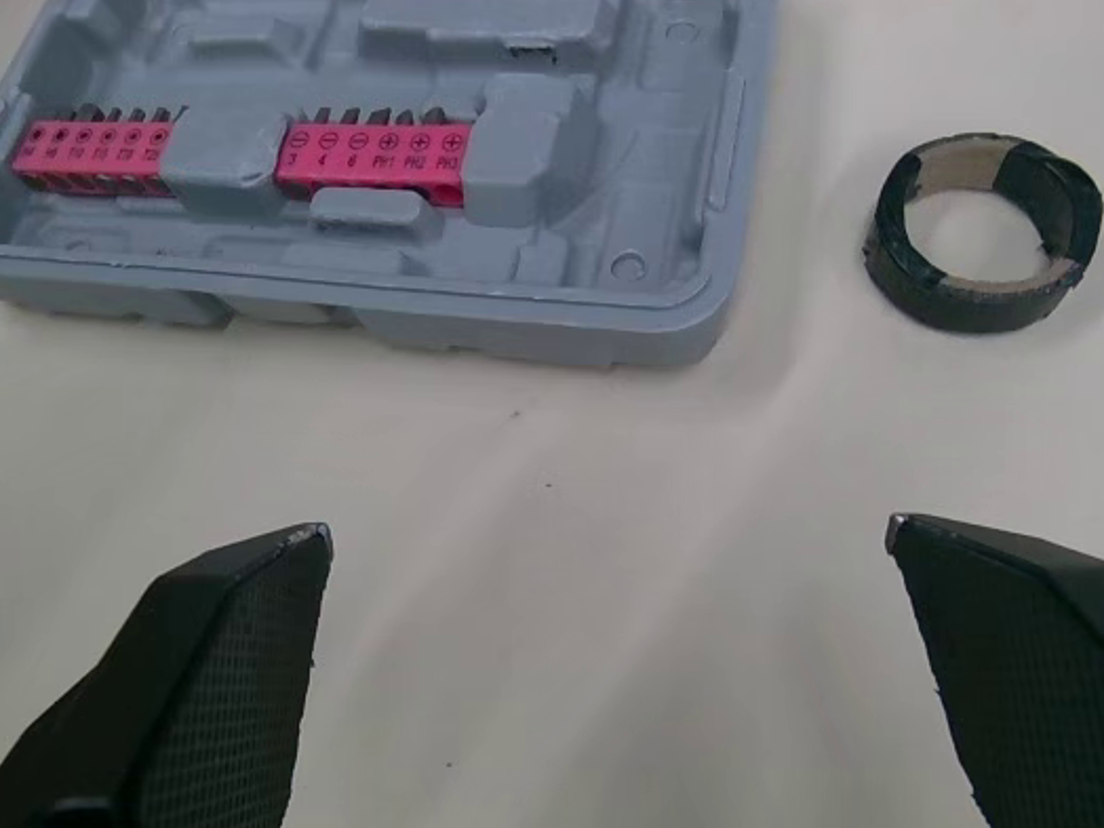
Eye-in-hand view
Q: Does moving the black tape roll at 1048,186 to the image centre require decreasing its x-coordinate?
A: yes
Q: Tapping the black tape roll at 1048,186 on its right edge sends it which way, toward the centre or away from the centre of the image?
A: toward the centre
